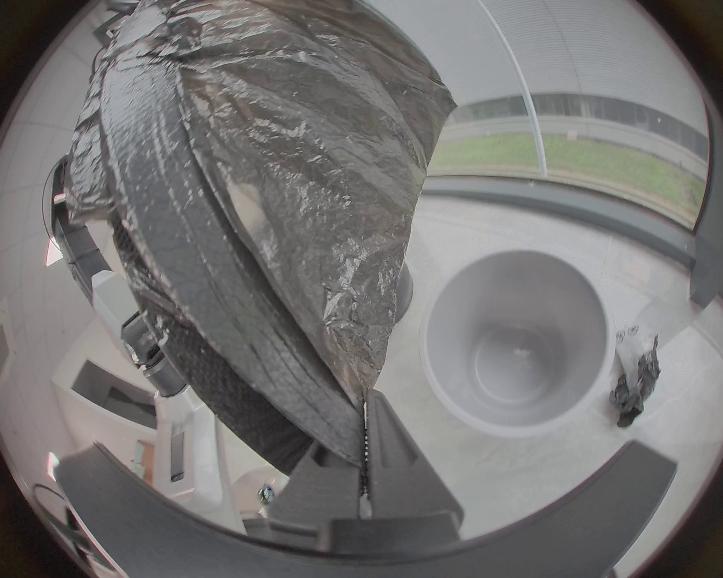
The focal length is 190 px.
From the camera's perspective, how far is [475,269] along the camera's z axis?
9.81 inches

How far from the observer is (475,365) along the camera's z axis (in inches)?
14.11

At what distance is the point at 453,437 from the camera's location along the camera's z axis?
31.7cm

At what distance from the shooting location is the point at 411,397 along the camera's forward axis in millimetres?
414

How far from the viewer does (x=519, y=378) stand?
280 mm

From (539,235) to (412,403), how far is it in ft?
1.734

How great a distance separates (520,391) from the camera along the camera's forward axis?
272mm

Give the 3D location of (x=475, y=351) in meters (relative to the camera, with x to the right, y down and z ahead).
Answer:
(0.239, 0.128, 0.365)

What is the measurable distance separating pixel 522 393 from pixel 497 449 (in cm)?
11.7

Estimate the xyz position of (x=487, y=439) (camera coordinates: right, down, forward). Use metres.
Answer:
(0.241, 0.282, 0.274)

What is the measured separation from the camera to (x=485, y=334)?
0.357m

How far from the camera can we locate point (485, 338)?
0.359 m

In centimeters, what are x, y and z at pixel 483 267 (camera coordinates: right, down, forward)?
(17.1, -3.2, 24.6)

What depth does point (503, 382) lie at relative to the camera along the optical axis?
0.974 ft
